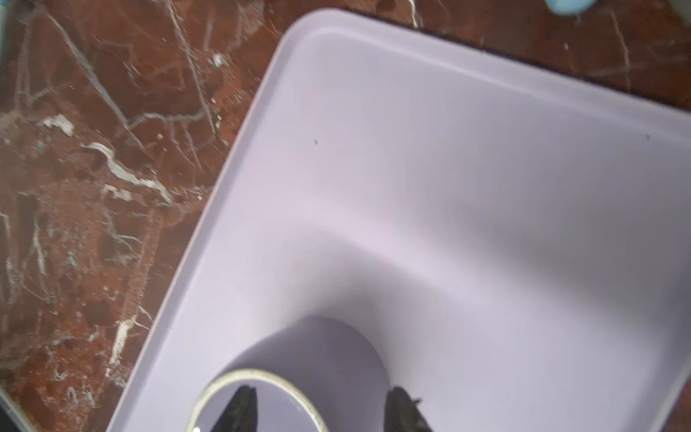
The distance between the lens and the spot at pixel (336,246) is 23 cm.
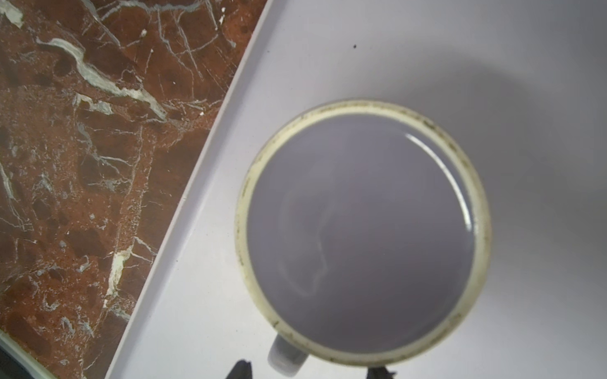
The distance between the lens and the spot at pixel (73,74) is 22 cm.
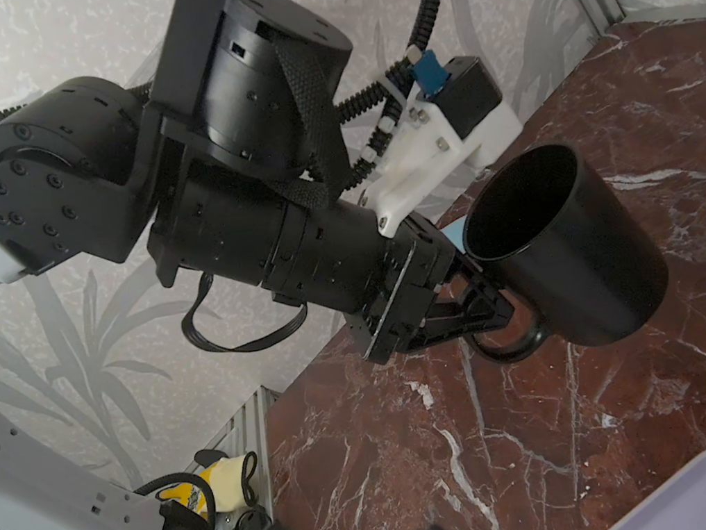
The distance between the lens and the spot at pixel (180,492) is 68 cm.
